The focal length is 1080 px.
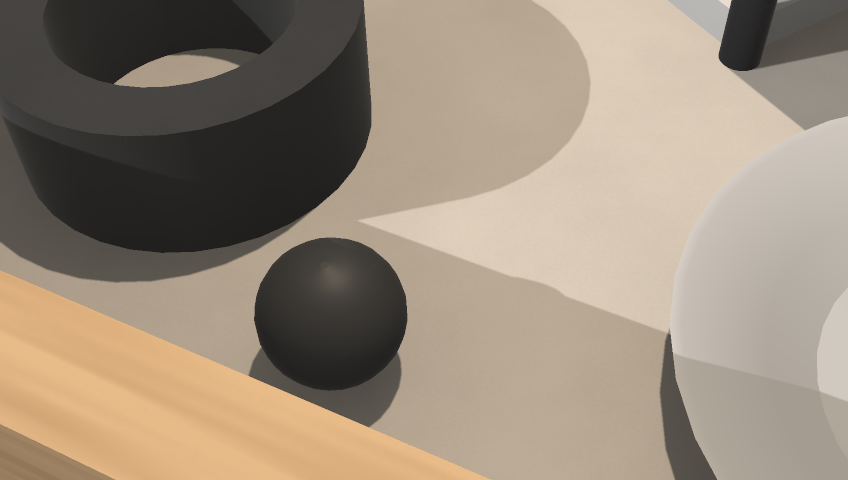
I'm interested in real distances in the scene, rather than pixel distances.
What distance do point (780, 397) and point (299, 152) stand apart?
0.15 meters

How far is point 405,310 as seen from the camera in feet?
0.91

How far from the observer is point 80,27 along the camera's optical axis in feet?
1.14

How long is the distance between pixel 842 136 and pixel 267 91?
0.556 feet

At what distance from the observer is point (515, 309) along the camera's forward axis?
30.6cm

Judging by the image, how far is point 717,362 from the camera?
0.894 feet

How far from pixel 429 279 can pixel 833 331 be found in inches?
4.44

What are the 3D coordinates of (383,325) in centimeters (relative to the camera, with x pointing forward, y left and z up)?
(26.8, 1.0, -2.1)

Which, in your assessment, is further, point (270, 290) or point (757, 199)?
point (757, 199)

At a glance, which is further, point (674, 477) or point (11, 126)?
point (11, 126)

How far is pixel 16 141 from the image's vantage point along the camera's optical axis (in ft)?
1.04

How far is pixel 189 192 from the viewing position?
30.4 cm

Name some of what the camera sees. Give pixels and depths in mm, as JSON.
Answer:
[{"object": "ball", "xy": [330, 313], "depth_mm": 262}]

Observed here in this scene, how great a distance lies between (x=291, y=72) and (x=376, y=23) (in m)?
0.10

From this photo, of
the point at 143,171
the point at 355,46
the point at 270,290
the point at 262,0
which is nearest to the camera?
the point at 270,290

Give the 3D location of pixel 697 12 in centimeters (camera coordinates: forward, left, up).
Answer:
(38.6, -9.8, 8.1)

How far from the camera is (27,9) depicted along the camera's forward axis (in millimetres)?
323

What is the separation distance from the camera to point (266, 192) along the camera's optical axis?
0.31 meters
